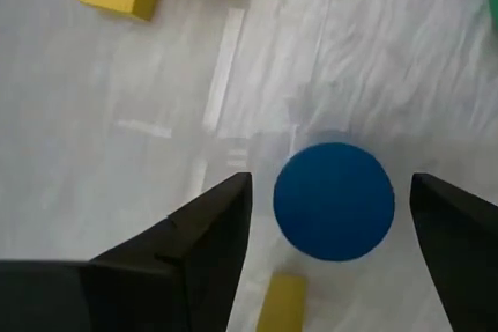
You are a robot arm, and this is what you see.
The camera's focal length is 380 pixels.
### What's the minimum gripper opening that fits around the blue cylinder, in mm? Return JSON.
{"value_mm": 29}

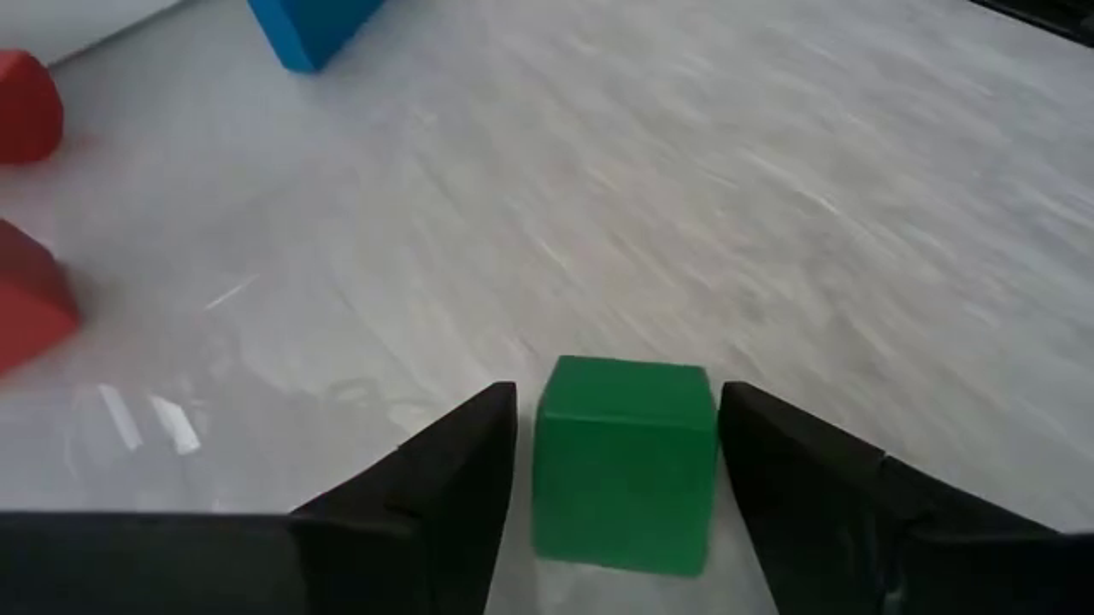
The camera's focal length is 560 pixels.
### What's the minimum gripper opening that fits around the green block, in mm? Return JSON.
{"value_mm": 30}

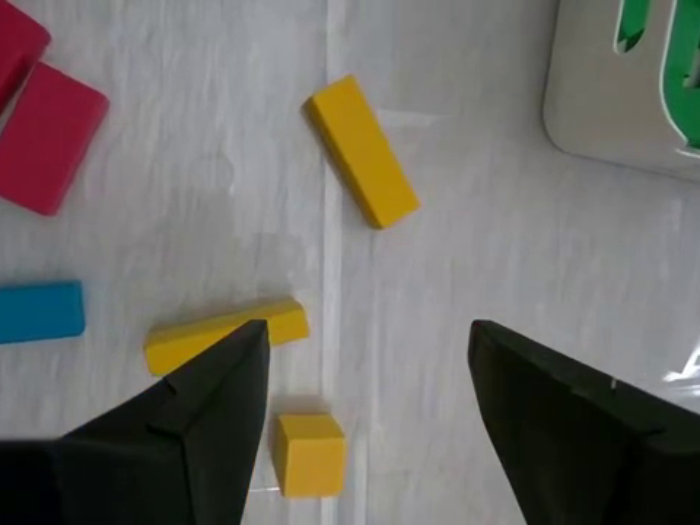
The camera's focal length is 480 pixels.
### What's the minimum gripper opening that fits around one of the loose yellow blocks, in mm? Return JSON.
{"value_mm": 29}

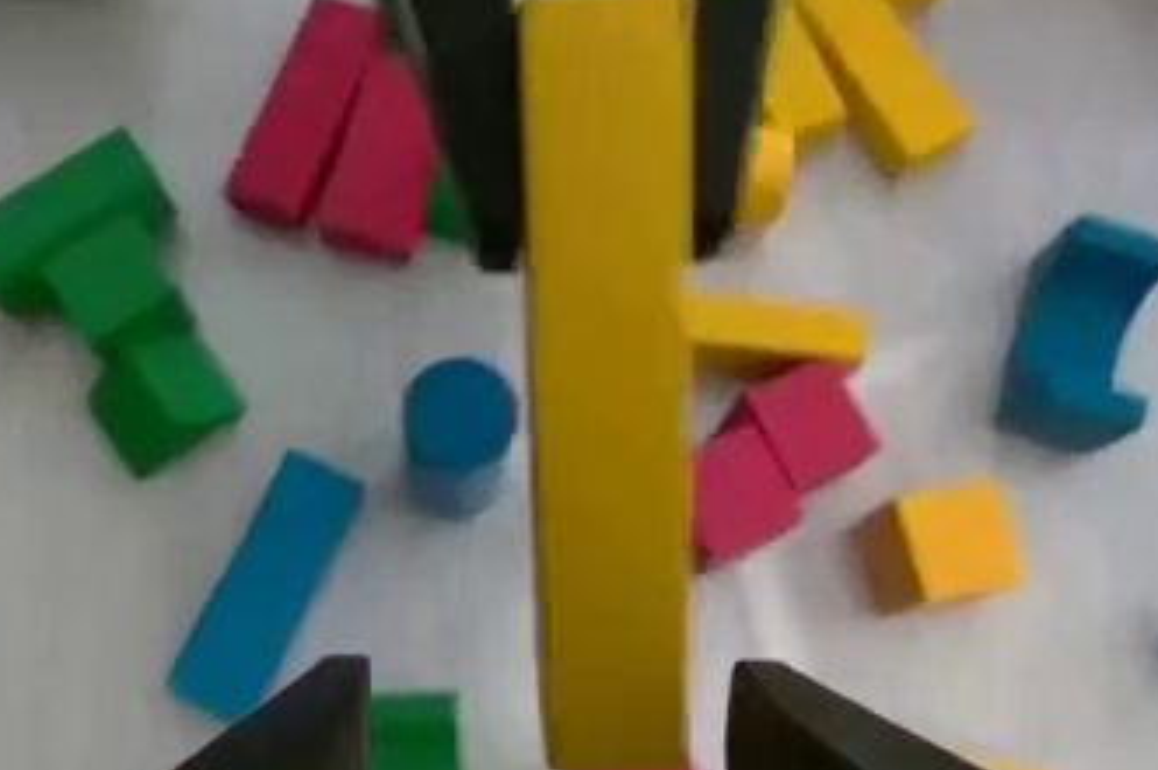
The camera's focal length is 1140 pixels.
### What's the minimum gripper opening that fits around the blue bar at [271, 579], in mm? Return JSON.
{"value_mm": 25}

